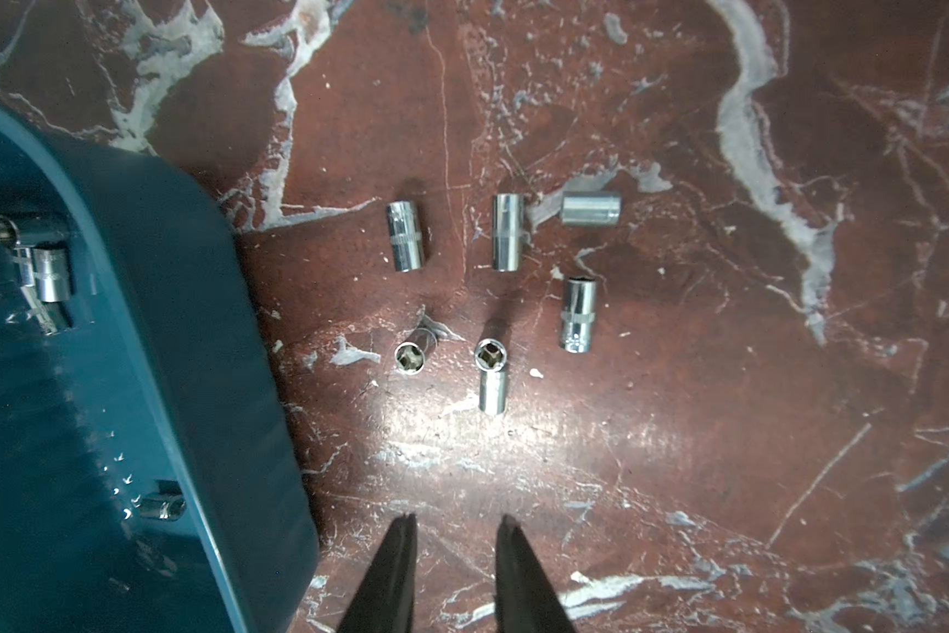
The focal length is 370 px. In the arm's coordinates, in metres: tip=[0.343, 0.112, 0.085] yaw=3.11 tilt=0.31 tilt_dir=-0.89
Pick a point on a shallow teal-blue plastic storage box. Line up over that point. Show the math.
Shallow teal-blue plastic storage box: pixel (115, 410)
Going straight down, the gripper lands at: (486, 415)
Gap right in the picture ~ -0.219 m
Gap up in the picture ~ -0.026 m
Picture right, in the arm's axes = (cos(yaw), sin(yaw)) = (cos(3.11), sin(3.11)) = (-1.000, 0.032)
Picture up, in the arm's axes = (-sin(yaw), cos(yaw)) = (-0.032, -1.000)
Move = gap right * picture right + gap up * picture up = -0.219 * (-1.000, 0.032) + (-0.026) * (-0.032, -1.000) = (0.220, 0.019) m
Goal = tip + move = (0.343, 0.112) + (0.220, 0.019) = (0.563, 0.131) m
Distance to move = sqrt(0.220**2 + 0.019**2) = 0.221 m
Already lined up (within 0.02 m)? 0.221 >= 0.02, so no
